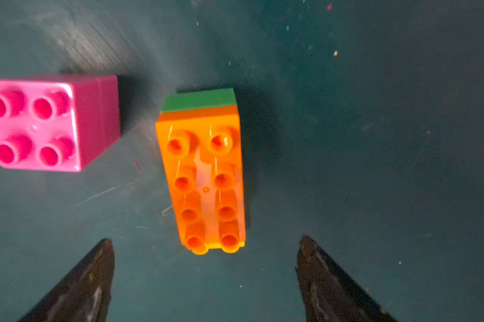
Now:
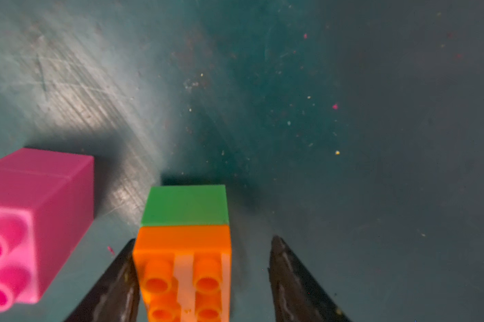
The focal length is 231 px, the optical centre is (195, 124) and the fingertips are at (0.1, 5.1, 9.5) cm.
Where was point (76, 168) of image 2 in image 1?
[104, 77]
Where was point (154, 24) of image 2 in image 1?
out of view
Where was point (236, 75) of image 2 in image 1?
out of view
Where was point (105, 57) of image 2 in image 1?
out of view
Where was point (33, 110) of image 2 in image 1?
[64, 37]
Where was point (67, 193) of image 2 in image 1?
[98, 94]
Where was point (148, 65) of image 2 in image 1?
out of view
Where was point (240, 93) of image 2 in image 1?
[241, 3]
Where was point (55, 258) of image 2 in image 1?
[91, 145]
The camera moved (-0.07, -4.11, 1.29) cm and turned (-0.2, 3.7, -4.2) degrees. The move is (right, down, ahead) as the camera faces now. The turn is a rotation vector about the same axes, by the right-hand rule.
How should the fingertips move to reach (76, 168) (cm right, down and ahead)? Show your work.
In image 1: (104, 77)
Lens distortion: small
Without the rotation = (104, 77) rotated by (0.2, -3.7, 4.2) degrees = (90, 68)
Disparity in y = 68 - 168 = -100 px
Pixels from centre = 68 - 124 = -56 px
Depth = (focal length * move down - pixels from centre * move ahead) / disparity = (231 * (-4.11) - (-56) * 1.29) / (-100) = (-949.41 - (-72.24)) / (-100) = -877.17 / (-100) = 8.8 cm
Right of the camera = (x - centre x) * depth / focal length = (76 - 195) * 8.8 / 231 = -4.5 cm
Down from the camera = (y - centre y) * depth / focal length = (168 - 124) * 8.8 / 231 = 1.7 cm
Offset = (right, down, depth) - fingertips = (-4.5, 1.7, 8.8) - (0.1, 5.1, 9.5) = (-4.6, -3.4, -0.7) cm
Between the fingers? no
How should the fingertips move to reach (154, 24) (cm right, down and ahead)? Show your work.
In image 1: out of view, so can't triangulate
Depth ~ 9.3 cm
Right of the camera ~ -1.7 cm
Down from the camera ~ -3.8 cm
Offset = (right, down, depth) - fingertips = (-1.7, -3.8, 9.3) - (0.1, 5.1, 9.5) = (-1.8, -8.9, -0.2) cm
Between the fingers? no
